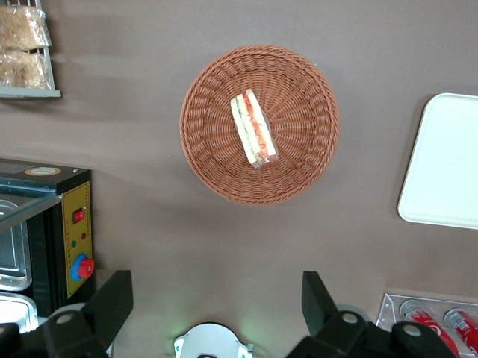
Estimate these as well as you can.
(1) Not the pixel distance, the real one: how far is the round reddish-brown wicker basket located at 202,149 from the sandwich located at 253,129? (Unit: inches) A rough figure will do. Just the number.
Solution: 5
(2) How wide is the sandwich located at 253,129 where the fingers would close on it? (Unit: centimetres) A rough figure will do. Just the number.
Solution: 5
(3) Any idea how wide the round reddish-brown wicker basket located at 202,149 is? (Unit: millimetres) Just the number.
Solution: 293
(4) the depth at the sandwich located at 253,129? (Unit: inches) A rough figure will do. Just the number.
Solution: 19
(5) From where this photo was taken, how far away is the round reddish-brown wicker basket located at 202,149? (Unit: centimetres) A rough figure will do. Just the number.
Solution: 58
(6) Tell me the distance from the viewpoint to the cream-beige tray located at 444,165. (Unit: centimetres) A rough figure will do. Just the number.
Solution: 59
